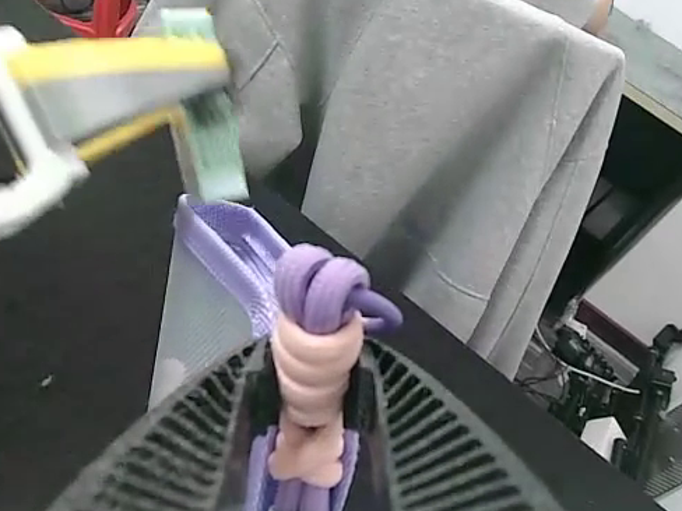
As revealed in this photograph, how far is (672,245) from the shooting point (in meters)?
1.678

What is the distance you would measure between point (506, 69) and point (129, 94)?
0.577 m

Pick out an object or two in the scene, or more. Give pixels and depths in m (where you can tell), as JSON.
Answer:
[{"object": "grey garment", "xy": [446, 98], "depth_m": 0.707}, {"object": "green block", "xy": [211, 124], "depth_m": 0.209}, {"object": "pouch", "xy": [211, 299]}]

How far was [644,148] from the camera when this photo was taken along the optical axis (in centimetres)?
165.2

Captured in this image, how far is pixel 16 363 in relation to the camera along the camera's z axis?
0.429 m

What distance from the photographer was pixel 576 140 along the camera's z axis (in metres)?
0.704

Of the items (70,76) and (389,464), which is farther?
(70,76)

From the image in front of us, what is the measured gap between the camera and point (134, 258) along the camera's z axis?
52.3cm

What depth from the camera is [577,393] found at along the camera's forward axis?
5.079 feet

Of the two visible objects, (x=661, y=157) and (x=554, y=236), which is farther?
(x=661, y=157)

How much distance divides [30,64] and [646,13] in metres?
1.860

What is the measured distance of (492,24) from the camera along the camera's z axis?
2.128ft

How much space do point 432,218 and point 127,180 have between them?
394 mm

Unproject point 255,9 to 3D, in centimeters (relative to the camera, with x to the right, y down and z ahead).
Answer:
(-9.4, -27.1, 69.5)

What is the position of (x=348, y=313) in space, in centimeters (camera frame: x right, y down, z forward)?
(0.2, 1.1, 12.4)

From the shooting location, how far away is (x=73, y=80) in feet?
0.532

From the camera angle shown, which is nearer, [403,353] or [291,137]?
[403,353]

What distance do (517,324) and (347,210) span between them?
0.290m
